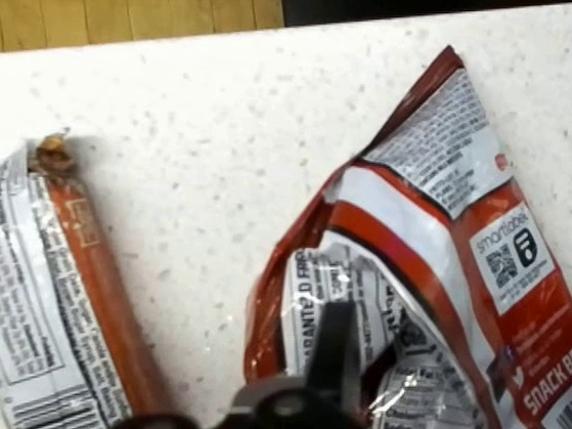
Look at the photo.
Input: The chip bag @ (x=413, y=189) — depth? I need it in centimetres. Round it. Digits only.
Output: 19
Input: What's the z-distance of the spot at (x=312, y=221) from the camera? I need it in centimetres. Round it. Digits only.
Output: 20
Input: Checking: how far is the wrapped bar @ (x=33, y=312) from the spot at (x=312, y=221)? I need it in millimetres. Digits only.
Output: 83
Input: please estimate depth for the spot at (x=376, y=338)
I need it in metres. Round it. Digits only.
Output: 0.19
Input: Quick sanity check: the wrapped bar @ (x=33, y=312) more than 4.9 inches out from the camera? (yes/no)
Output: yes
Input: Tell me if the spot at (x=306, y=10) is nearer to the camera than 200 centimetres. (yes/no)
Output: yes
